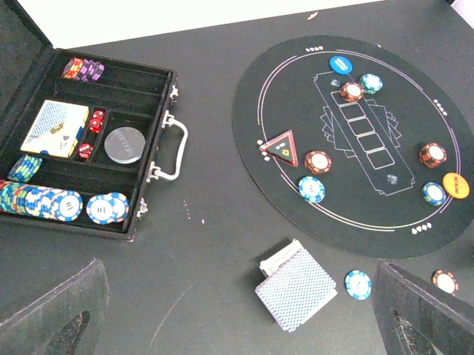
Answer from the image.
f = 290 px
Operator: How far is it from the fingertips to the brown-red chip seen at (317, 161)?
[A] 62 cm
[B] 27 cm
[C] 41 cm
[D] 18 cm
Robot: [C] 41 cm
Operator: How far is it from the fingertips to the lone teal chip seen at (358, 285)?
[A] 83 cm
[B] 177 cm
[C] 39 cm
Robot: [C] 39 cm
Operator: How far is it from the fingertips to the silver disc seen at (126, 143)?
[A] 40 cm
[B] 25 cm
Robot: [A] 40 cm
Operator: How far is it from the fingertips to the boxed deck seen at (55, 127)?
[A] 44 cm
[B] 66 cm
Robot: [A] 44 cm
Operator: How far is it from the fingertips to the open case seen at (159, 96)?
[A] 43 cm
[B] 26 cm
Robot: [A] 43 cm
Operator: How far is it from the fingertips to the red triangle marker seen at (284, 147)?
[A] 42 cm
[B] 20 cm
[C] 10 cm
[D] 85 cm
Robot: [A] 42 cm
